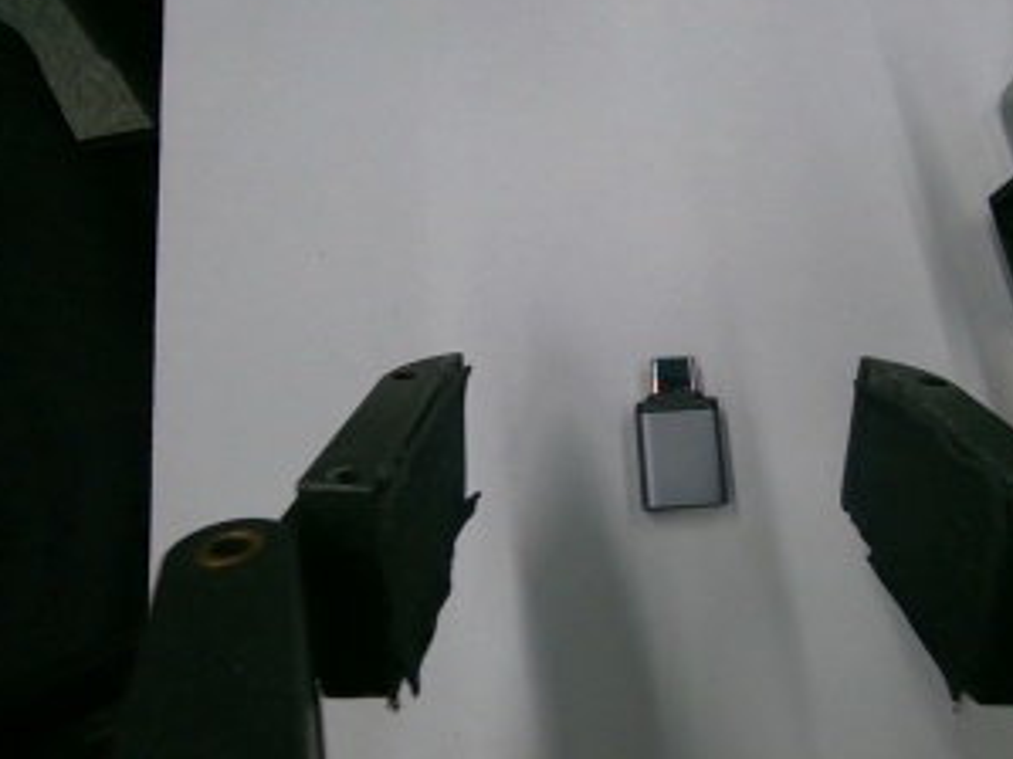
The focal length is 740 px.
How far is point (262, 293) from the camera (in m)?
0.142
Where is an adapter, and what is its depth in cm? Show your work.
Position in the image: (679, 411)
Edge pixels: (673, 356), (686, 505)
Apparent span = √((686 − 673)² + (505 − 356)²) = 150 px
Real span ≈ 2.6 cm
Distance from the camera = focal length × real span ÷ apparent span = 740 × 2.6 ÷ 150 = 12.8 cm
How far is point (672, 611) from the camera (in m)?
0.123
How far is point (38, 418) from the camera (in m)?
0.179
